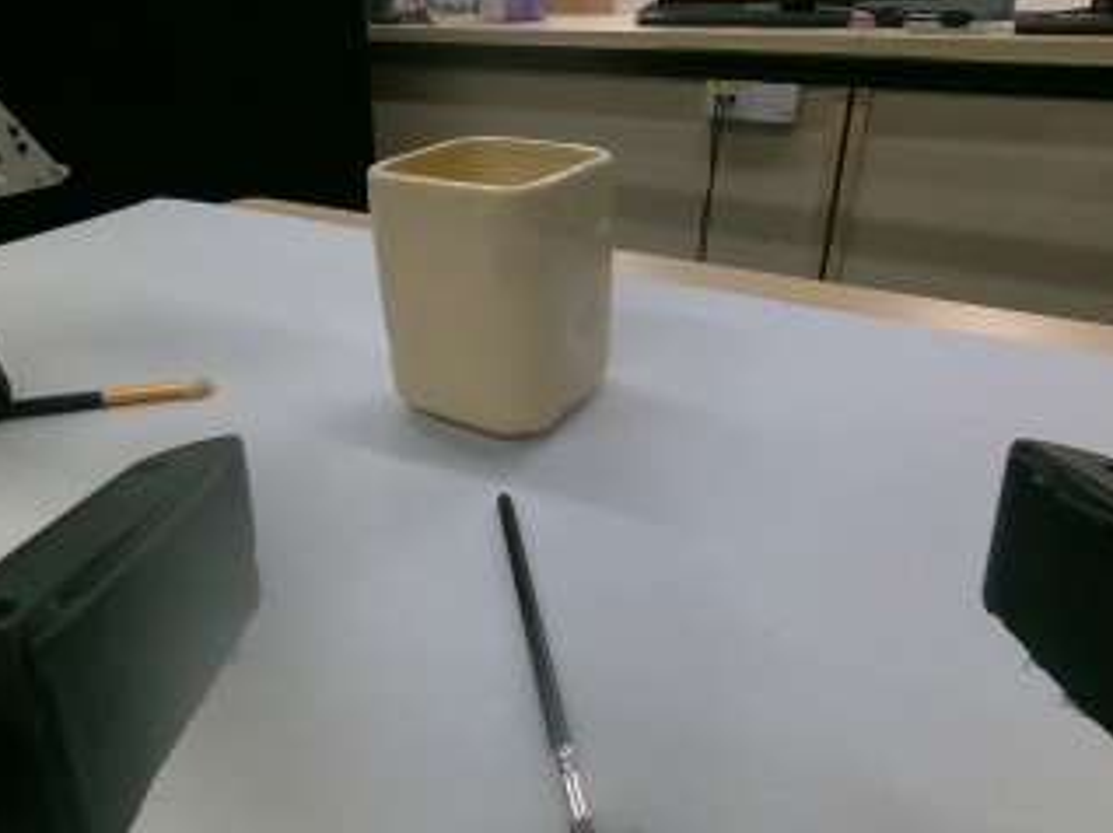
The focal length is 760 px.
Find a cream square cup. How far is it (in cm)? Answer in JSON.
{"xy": [495, 204], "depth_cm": 27.3}
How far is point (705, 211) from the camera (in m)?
1.560
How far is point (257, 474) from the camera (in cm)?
31.4
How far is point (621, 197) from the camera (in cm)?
162.0
